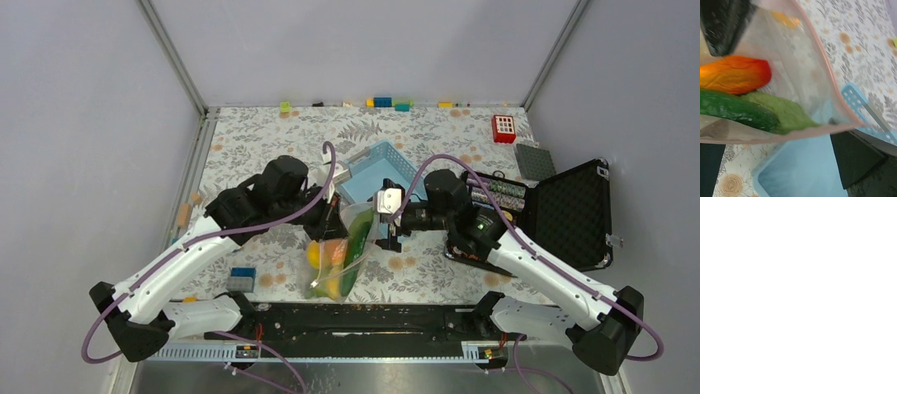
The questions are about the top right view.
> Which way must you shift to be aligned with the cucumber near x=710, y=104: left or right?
Left.
